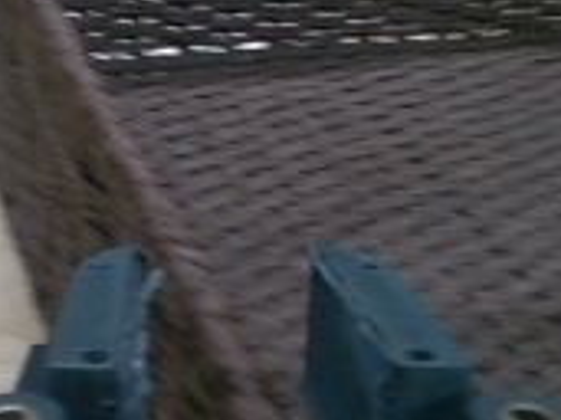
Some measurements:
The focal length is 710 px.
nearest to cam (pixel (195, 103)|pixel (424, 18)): Pixel (195, 103).
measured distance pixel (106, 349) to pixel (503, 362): 0.21m.
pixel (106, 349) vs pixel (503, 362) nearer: Pixel (106, 349).
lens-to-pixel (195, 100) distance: 0.31m.
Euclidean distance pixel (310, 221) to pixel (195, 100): 0.08m.
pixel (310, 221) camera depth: 0.28m.
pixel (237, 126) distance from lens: 0.31m.
